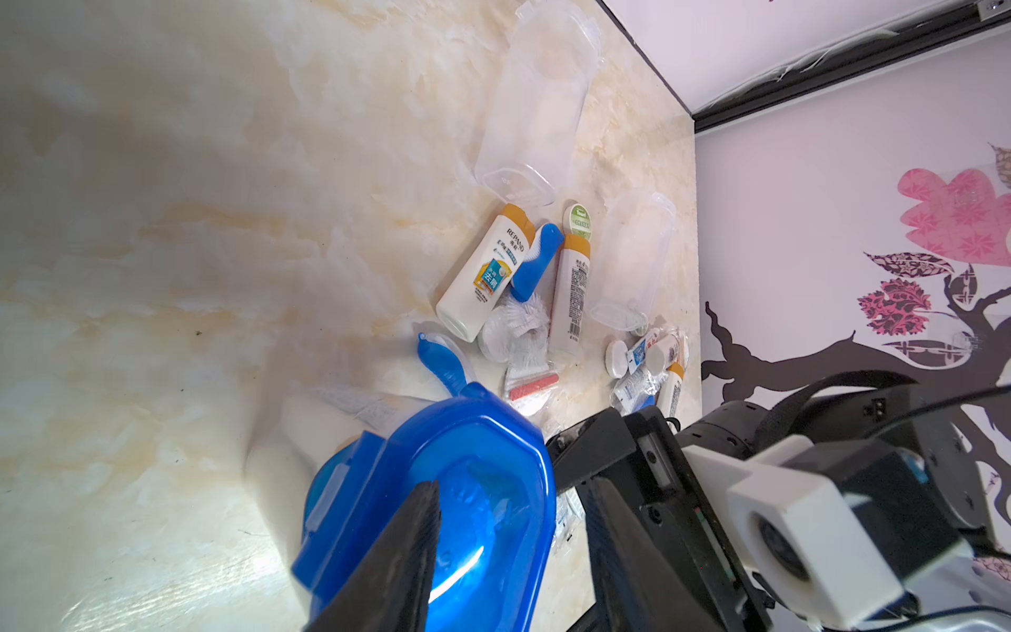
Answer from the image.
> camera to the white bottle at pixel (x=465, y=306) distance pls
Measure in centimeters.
26.6
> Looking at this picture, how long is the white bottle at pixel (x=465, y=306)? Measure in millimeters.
120
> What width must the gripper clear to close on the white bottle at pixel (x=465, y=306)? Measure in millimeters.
37
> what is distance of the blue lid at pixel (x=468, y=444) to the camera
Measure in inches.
4.4
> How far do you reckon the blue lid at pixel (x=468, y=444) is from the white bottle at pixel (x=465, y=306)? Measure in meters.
0.159
